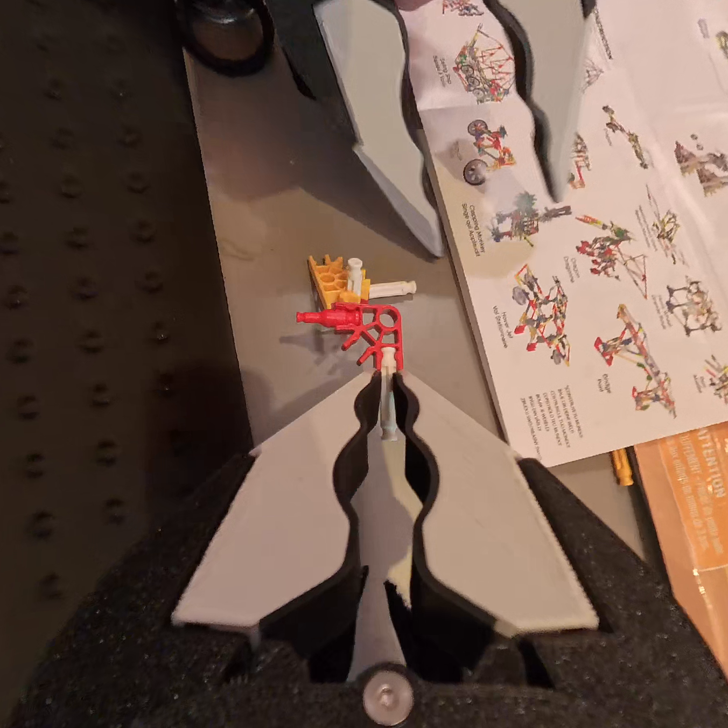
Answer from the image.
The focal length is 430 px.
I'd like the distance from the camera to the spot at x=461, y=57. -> I'd estimate 9.9 in.
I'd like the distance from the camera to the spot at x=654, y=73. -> I'd estimate 11.1 in.
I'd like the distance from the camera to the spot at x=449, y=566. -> I'd estimate 2.6 in.
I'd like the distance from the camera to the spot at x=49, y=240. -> I'd estimate 7.3 in.
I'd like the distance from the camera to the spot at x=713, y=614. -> I'd estimate 6.8 in.
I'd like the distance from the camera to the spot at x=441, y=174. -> I'd estimate 9.1 in.
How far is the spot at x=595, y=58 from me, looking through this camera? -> Roughly 10.6 in.
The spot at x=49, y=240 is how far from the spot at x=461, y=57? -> It comes to 8.6 in.
